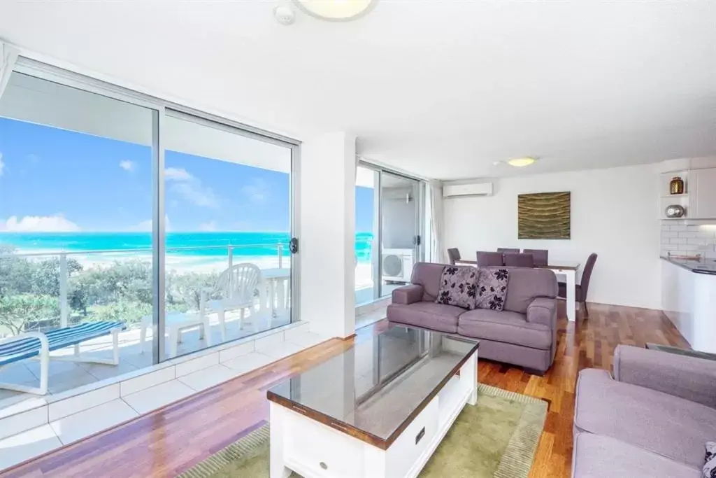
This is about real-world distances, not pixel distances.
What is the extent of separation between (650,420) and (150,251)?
3261 millimetres

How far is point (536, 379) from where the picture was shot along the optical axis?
8.83ft

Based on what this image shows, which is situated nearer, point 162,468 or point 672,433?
point 672,433

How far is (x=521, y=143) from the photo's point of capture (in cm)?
397

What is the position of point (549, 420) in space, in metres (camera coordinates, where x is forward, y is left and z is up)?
(2.07, -1.24, -1.17)

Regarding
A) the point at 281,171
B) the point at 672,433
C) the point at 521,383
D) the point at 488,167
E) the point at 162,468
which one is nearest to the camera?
the point at 672,433

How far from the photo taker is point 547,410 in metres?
2.19

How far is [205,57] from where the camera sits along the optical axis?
201 cm

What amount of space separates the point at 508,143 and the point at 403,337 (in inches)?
113

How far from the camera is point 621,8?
1.53 metres

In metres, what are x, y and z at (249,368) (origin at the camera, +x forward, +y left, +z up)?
(2.87, 0.97, -1.16)

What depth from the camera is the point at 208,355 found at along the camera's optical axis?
2861 millimetres

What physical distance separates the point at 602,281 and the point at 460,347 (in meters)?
4.71

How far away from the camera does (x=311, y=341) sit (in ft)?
11.7

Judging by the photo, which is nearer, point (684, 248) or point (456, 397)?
point (456, 397)

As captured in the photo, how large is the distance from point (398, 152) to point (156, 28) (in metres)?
3.24

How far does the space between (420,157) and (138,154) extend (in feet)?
11.7

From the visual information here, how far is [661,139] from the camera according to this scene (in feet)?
12.3

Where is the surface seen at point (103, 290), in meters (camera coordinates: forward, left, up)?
(2.59, 2.05, -0.42)

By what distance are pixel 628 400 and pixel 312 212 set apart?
10.3ft

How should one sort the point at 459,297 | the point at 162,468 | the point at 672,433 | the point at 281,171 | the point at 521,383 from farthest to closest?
the point at 281,171, the point at 459,297, the point at 521,383, the point at 162,468, the point at 672,433

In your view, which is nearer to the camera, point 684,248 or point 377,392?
point 377,392

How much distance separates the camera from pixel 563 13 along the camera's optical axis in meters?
1.57
